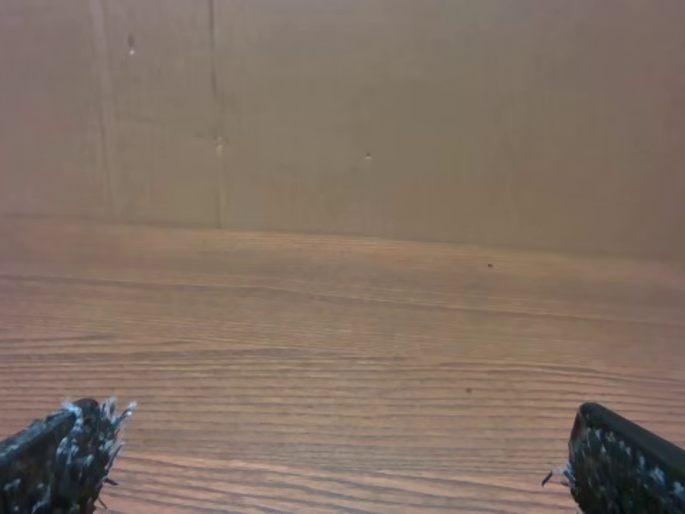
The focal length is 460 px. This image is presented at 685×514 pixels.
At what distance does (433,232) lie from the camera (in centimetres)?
63.6

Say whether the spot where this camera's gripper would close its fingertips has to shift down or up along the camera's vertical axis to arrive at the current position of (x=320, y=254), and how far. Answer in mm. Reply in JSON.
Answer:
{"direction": "up", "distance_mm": 37}

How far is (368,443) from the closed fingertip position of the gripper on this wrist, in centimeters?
24.5

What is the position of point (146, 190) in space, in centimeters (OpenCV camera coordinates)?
(-26.5, -8.9, 62.6)

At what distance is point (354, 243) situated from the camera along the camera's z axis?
617 millimetres

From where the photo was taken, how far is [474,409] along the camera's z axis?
0.354m

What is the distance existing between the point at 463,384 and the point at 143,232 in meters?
0.453

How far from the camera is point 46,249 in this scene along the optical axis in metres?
0.557

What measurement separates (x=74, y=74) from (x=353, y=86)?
1.124 feet

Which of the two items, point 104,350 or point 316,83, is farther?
point 316,83

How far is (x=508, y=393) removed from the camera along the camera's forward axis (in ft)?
1.222

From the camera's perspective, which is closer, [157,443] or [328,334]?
[157,443]

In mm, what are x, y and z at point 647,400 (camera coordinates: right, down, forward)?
(248, 117, 372)

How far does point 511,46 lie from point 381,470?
483 millimetres

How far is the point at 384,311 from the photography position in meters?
0.471

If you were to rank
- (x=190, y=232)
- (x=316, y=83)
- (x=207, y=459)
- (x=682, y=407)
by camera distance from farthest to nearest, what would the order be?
1. (x=190, y=232)
2. (x=316, y=83)
3. (x=682, y=407)
4. (x=207, y=459)

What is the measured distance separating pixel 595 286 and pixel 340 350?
13.34 inches

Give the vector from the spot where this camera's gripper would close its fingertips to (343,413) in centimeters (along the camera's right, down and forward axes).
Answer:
(0.0, 8.2, 24.9)

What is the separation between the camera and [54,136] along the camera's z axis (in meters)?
0.599

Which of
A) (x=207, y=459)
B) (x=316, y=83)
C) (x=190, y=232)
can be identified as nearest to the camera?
(x=207, y=459)

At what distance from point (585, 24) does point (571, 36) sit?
0.72 inches

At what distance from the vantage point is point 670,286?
0.558 meters

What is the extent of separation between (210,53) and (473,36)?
31.0 cm

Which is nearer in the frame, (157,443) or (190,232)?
(157,443)

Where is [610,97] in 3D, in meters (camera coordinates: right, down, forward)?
(0.325, -0.193, 0.554)

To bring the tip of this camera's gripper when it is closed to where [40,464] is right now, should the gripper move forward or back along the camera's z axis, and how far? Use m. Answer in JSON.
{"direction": "back", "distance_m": 0.022}

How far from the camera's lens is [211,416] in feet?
1.099
